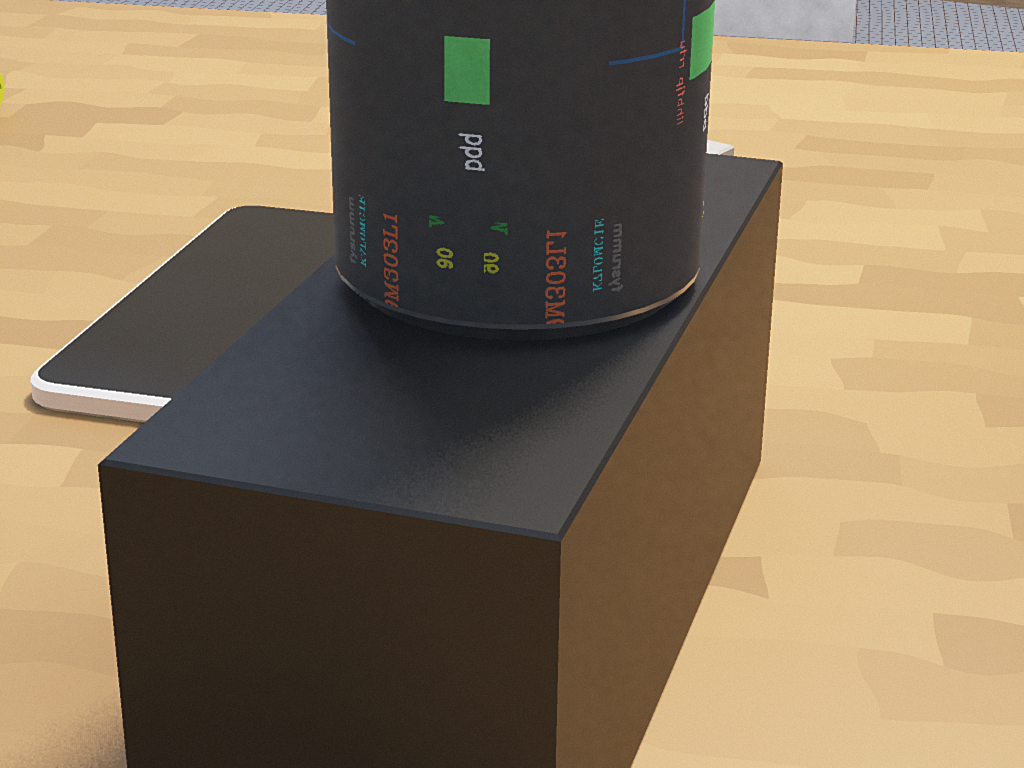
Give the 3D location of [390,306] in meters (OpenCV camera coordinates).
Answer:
(-0.023, -0.015, 0.351)

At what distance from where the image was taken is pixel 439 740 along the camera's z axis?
1.001 ft

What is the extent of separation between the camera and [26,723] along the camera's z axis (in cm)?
37.7

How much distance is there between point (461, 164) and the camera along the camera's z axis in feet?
1.086

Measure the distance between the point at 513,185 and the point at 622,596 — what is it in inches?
3.00

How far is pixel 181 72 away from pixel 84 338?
30.8 cm

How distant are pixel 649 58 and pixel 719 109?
1.470ft

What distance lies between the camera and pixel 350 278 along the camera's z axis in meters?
0.359

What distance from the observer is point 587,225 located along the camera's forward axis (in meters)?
0.336

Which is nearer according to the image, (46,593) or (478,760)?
(478,760)

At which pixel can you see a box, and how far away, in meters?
[438, 524], 0.288 meters

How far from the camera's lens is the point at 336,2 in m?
0.339

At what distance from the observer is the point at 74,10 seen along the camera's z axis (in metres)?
0.911

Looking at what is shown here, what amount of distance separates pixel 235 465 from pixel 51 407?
219 millimetres

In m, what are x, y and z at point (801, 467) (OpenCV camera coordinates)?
(0.075, 0.022, 0.481)

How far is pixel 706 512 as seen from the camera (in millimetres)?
410

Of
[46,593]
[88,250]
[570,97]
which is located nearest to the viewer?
[570,97]

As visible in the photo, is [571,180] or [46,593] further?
[46,593]
